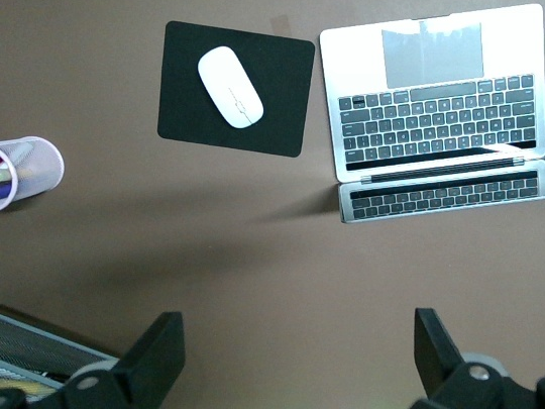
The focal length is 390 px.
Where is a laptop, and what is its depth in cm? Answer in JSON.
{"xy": [438, 96], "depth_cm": 54.1}
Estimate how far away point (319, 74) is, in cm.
54.1
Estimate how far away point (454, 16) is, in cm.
52.5
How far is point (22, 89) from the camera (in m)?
0.54
